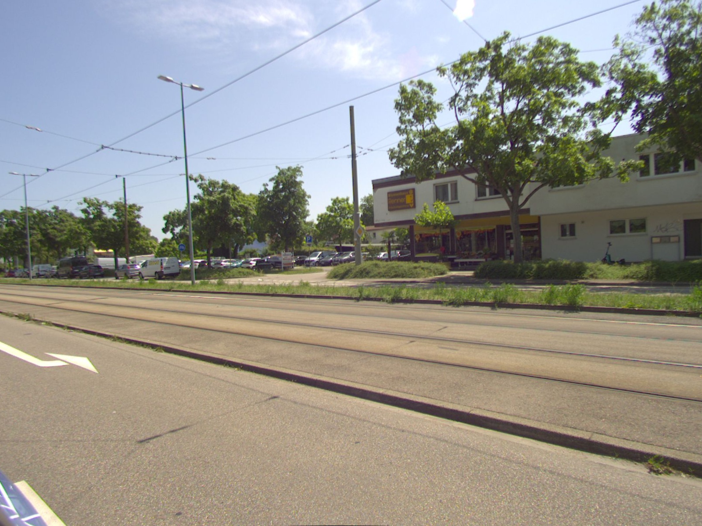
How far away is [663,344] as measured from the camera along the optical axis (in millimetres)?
6387

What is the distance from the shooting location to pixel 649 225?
81.6 feet

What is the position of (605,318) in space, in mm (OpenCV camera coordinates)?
(5029, 1064, 8761)

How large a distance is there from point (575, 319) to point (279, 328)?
239 inches

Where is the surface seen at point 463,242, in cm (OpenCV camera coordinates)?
(970, -176, 3795)

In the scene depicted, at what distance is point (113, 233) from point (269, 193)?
22831mm

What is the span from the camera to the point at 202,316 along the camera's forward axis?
12.0 meters

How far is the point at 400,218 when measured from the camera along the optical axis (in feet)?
109

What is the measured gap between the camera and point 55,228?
2452 inches

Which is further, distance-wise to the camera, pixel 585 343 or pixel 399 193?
pixel 399 193

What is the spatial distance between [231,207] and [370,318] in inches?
1150

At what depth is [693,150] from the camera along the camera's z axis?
1611 centimetres

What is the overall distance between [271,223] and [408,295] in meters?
33.4

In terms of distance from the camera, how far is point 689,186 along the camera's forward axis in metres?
22.1

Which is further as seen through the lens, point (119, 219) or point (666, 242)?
point (119, 219)

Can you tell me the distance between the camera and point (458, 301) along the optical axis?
37.3 ft

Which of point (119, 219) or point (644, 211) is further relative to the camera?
point (119, 219)

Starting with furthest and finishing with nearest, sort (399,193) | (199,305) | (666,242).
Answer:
1. (399,193)
2. (666,242)
3. (199,305)

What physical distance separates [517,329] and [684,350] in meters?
2.55

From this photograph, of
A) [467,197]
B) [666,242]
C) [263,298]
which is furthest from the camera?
[467,197]

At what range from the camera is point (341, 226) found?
193 feet

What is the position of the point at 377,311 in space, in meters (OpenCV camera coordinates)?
(0.69, 1.21, 11.31)

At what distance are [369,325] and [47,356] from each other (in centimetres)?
591
